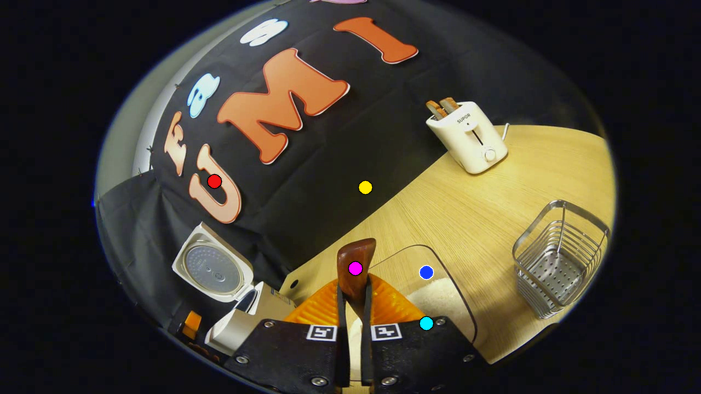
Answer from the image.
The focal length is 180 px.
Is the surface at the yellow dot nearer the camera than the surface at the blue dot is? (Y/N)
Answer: N.
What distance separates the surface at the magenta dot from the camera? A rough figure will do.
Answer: 11cm.
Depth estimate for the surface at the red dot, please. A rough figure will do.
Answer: 56cm.
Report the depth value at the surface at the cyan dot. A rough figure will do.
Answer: 6cm.
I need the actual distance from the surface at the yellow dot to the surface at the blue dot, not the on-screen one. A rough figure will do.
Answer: 39cm.
